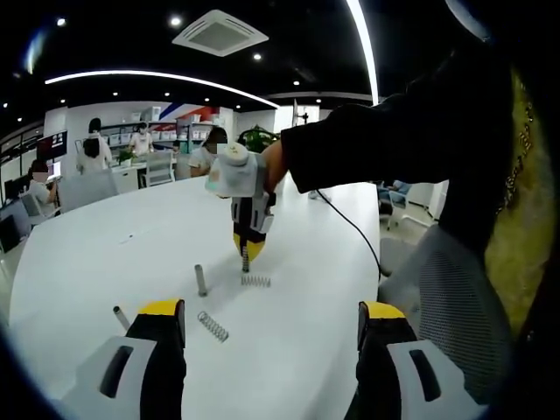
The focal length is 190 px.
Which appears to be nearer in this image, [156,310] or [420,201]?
[156,310]

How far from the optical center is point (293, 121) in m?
1.936

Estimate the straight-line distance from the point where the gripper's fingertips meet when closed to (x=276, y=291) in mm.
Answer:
197

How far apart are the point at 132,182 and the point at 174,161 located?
788mm

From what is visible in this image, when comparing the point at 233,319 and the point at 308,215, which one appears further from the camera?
the point at 308,215

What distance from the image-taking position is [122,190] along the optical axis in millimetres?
1958

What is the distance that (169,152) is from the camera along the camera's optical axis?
254.2 cm

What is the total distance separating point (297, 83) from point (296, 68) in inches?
30.71

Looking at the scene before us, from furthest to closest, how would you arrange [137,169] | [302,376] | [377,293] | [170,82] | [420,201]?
[420,201] → [170,82] → [137,169] → [377,293] → [302,376]

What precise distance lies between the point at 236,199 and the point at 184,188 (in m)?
0.771

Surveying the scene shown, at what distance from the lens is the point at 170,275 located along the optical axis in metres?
0.303

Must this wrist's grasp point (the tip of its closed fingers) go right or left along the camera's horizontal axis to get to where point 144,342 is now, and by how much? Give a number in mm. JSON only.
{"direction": "left", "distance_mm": 57}

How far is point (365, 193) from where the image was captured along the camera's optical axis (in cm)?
119.3

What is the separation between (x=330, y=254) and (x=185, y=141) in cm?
457.8

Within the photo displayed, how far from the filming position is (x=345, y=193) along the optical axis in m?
1.113

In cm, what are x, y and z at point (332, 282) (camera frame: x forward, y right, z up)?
(33.1, 11.2, -12.3)

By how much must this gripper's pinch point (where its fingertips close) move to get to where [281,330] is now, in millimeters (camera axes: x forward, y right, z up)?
(111, 6, -98)

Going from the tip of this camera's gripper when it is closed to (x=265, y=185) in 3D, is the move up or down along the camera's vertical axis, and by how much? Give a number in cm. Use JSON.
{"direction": "up", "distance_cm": 10.7}

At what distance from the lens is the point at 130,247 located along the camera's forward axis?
36.0cm

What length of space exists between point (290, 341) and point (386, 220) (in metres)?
3.484

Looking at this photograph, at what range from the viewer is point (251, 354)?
7.26 inches

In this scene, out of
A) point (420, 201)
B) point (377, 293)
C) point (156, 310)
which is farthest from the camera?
point (420, 201)

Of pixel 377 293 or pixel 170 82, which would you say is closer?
pixel 377 293

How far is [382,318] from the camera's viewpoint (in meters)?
0.077

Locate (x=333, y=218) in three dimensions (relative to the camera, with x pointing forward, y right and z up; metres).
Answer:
(0.669, 0.220, 0.001)

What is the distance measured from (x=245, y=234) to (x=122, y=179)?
270.4 centimetres

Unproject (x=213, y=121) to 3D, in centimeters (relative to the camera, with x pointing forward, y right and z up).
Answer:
(557.9, -214.9, 339.1)
